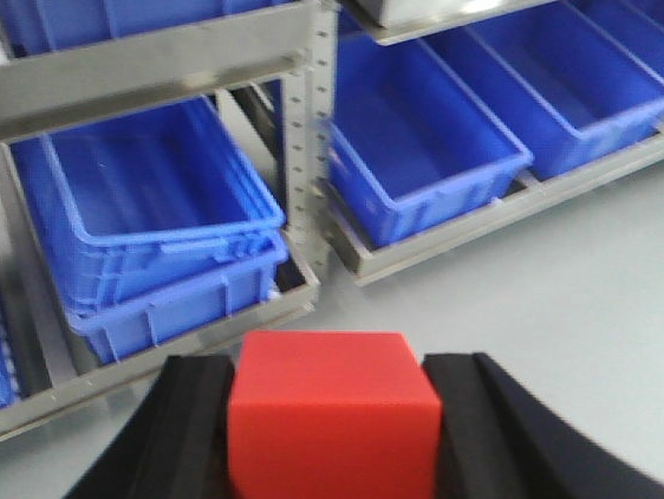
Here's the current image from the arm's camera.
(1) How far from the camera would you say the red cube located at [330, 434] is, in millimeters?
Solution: approx. 99 millimeters
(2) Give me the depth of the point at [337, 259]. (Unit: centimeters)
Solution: approx. 147.6 centimeters
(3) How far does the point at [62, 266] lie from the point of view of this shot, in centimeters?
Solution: approx. 88.6 centimeters
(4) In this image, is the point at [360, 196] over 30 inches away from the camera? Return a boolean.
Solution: true
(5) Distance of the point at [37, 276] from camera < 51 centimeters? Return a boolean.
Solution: false
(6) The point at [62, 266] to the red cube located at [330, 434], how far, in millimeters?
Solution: approx. 886 millimeters
